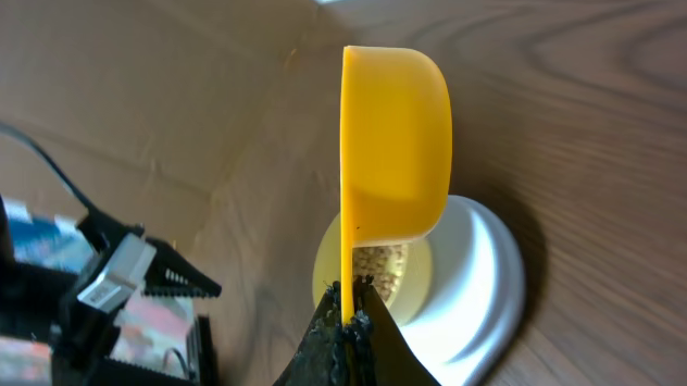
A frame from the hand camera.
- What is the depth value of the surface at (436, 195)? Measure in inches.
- 4.0 inches.
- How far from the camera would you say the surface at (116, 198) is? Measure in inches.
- 36.0 inches.
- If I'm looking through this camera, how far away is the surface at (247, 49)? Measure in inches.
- 35.8 inches.
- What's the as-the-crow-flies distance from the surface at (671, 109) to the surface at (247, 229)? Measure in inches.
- 26.3 inches.
